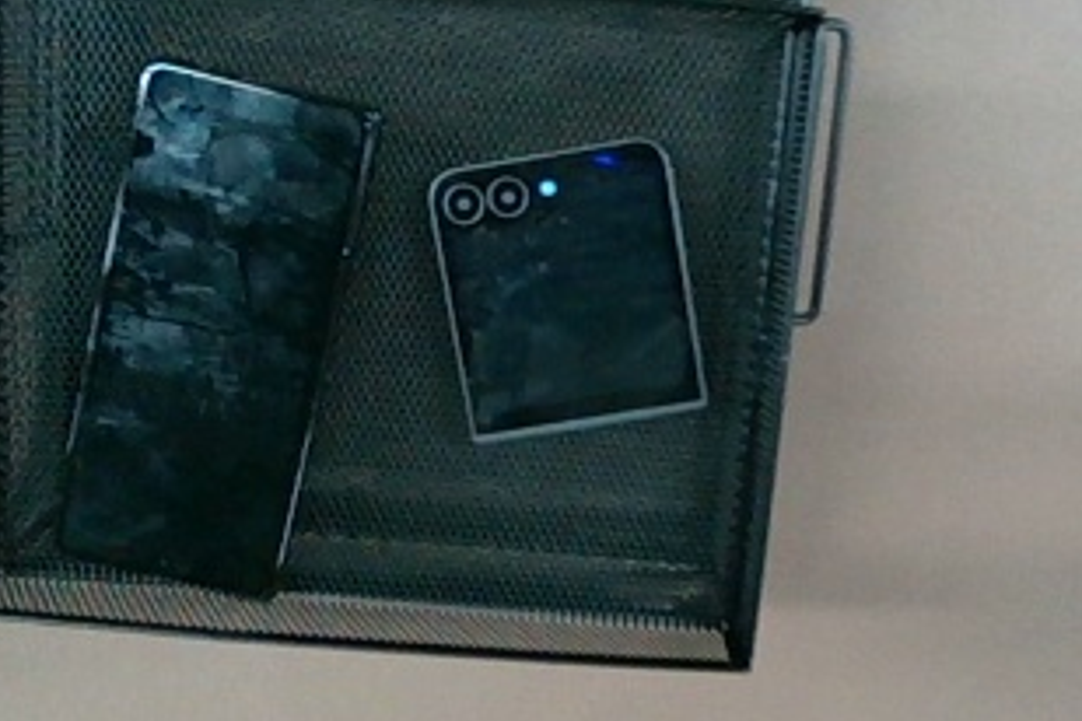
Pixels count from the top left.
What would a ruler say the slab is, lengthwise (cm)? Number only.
15.1
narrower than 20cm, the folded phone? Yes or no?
yes
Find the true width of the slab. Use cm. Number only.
6.7
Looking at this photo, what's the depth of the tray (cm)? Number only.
41.4
